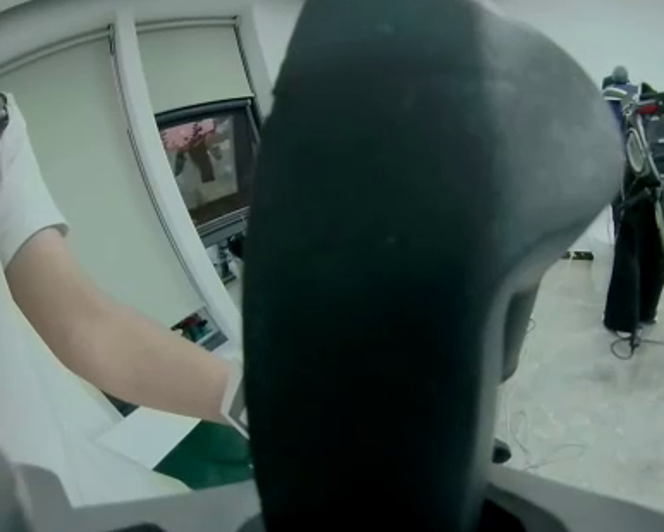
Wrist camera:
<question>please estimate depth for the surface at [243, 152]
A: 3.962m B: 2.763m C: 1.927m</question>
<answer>C</answer>
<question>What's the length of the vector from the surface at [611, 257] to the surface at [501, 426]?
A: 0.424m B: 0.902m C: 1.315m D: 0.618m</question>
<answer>C</answer>
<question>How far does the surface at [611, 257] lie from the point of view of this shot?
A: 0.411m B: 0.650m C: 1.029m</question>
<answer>C</answer>
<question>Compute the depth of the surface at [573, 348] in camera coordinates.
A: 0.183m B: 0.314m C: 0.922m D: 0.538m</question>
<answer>C</answer>
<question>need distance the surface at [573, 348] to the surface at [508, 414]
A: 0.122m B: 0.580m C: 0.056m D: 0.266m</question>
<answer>B</answer>
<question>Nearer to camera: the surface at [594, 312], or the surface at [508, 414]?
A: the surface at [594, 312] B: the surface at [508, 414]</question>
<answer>B</answer>
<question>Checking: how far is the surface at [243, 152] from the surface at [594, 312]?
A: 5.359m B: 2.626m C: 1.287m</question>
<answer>B</answer>
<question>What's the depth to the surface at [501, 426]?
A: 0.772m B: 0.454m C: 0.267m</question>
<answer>A</answer>
